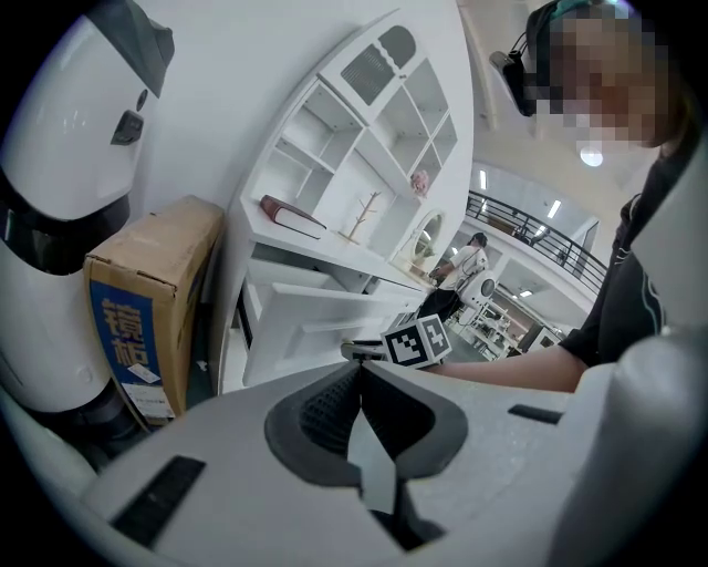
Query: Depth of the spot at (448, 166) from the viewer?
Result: 57.8in
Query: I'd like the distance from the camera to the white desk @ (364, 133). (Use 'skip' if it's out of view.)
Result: 24.1in
